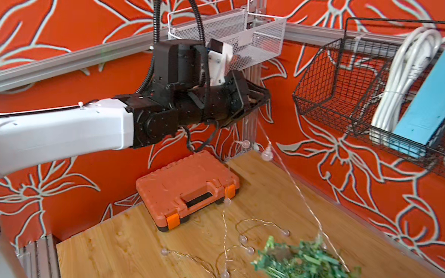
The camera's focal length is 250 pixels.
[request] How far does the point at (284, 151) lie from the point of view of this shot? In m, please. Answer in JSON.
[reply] {"answer_m": 0.885}
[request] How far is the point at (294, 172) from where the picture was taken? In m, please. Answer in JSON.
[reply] {"answer_m": 0.870}
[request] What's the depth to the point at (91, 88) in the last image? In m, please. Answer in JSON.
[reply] {"answer_m": 0.565}
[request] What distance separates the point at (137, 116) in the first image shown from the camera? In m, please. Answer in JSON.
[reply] {"answer_m": 0.333}
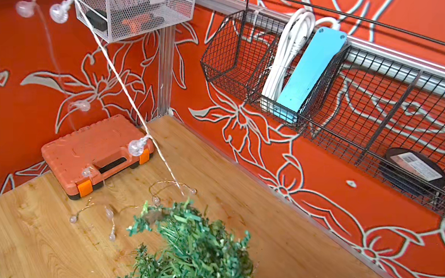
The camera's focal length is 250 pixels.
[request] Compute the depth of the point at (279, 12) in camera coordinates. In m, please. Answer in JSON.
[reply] {"answer_m": 0.593}
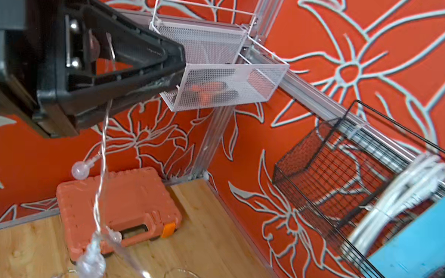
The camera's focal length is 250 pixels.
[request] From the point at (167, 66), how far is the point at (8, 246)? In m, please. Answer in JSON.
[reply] {"answer_m": 0.557}
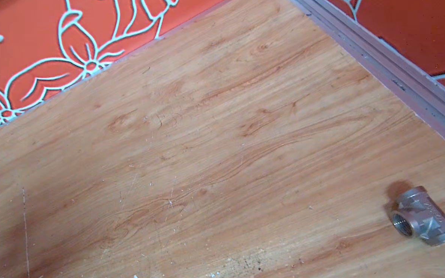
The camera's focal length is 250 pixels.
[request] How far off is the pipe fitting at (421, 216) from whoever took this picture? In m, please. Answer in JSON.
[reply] {"answer_m": 0.265}
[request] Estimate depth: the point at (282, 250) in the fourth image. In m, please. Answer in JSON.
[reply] {"answer_m": 0.285}
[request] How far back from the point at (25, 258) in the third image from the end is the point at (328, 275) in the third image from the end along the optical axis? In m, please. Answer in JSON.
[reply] {"answer_m": 0.151}
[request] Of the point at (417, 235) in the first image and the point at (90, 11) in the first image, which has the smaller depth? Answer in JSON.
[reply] {"answer": "point at (90, 11) in the first image"}
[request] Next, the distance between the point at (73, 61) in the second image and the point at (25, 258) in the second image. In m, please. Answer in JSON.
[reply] {"answer_m": 0.455}
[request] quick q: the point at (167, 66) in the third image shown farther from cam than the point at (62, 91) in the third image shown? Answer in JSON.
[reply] {"answer": true}
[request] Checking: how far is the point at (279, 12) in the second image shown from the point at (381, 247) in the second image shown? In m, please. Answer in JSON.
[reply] {"answer_m": 0.553}
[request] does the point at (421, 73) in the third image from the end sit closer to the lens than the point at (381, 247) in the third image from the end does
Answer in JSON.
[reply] {"answer": true}
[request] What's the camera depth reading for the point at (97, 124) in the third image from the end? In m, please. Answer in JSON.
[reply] {"answer_m": 0.728}
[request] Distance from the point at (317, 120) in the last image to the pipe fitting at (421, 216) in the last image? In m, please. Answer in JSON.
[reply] {"answer_m": 0.145}
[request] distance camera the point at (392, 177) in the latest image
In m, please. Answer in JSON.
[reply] {"answer_m": 0.312}
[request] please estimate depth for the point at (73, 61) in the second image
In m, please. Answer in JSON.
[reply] {"answer_m": 0.601}
